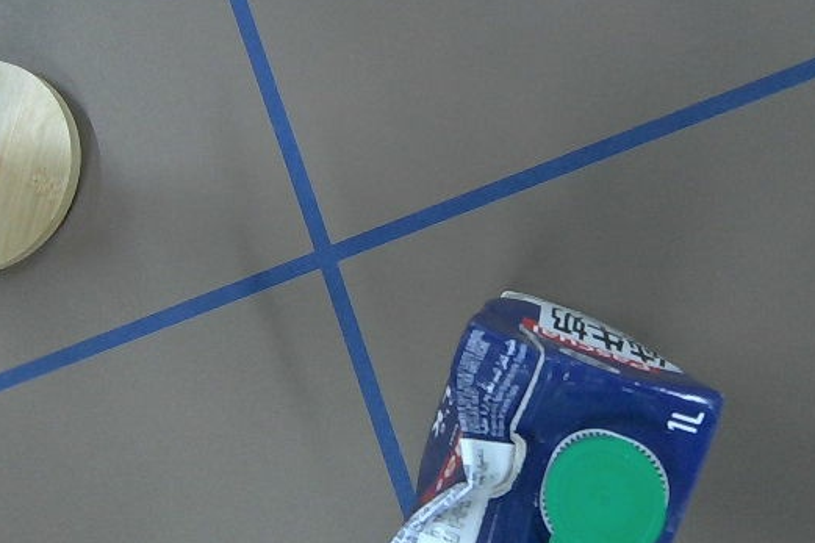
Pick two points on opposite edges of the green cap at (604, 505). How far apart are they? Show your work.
Actual size ≈ 3.1 cm
Edges: (542, 505), (665, 505)
Size in pixels = 665 - 542 = 123 px
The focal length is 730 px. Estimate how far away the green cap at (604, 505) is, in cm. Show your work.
Depth = focal length × actual size / size in pixels = 730 × 3.1 / 123 = 18.4 cm
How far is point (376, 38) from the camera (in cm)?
41.6
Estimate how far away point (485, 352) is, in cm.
19.1
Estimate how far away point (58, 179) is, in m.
0.419
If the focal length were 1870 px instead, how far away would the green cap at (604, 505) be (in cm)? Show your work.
Depth = focal length × actual size / size in pixels = 1870 × 3.1 / 123 = 47.1 cm
